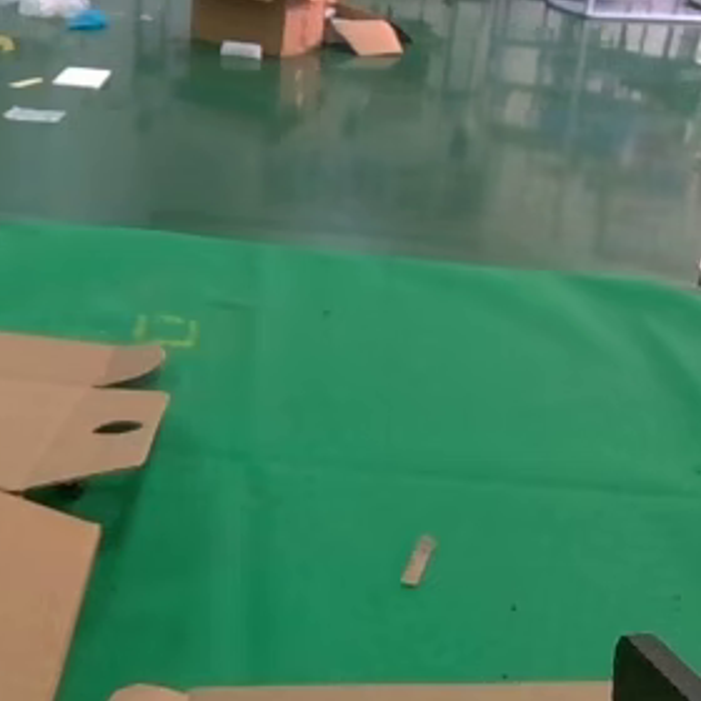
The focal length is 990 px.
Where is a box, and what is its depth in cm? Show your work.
Position in the image: (259, 3)
Edges: (194, 1), (324, 10)
Span in pixels = sqrt((324 - 194)**2 + (10 - 1)**2) = 130 px
Physical span ~ 55.4 cm
Distance = focal length * physical span / span in pixels = 990 * 55.4 / 130 = 421.9 cm
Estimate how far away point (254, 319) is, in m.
0.65
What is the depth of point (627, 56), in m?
4.40
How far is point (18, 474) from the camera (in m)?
0.41
